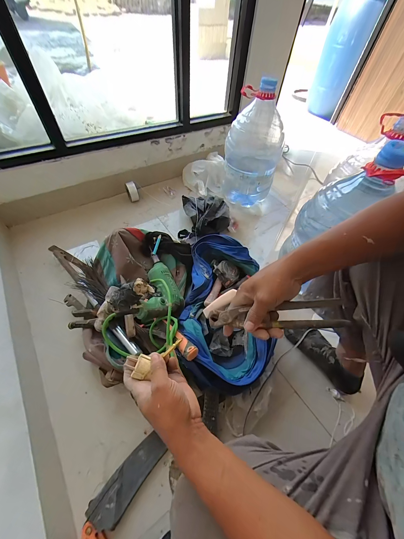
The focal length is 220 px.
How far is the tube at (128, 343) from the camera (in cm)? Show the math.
Edge pixels: (114, 327), (138, 355)
Actual size: about 9.6 cm
Apparent size = sqrt((138 - 114)^2 + (355 - 327)^2) = 37 px
Distance from the camera = focal length * actual size / apparent size = 220 * 9.6 / 37 = 57.1 cm
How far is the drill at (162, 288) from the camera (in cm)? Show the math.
Edge pixels: (156, 255), (139, 320)
Actual size: about 19.3 cm
Apparent size = sqrt((156 - 139)^2 + (320 - 255)^2) = 67 px
Distance from the camera = focal length * actual size / apparent size = 220 * 19.3 / 67 = 63.4 cm
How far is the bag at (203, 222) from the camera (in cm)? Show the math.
Edge pixels: (179, 231), (228, 231)
Actual size: about 20.9 cm
Apparent size = 228 - 179 = 49 px
Distance from the camera = focal length * actual size / apparent size = 220 * 20.9 / 49 = 93.8 cm
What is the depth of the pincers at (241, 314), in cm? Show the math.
Edge pixels: (211, 319), (347, 320)
Actual size: about 22.3 cm
Apparent size = sqrt((347 - 211)^2 + (320 - 319)^2) = 136 px
Distance from the camera = focal length * actual size / apparent size = 220 * 22.3 / 136 = 36.1 cm
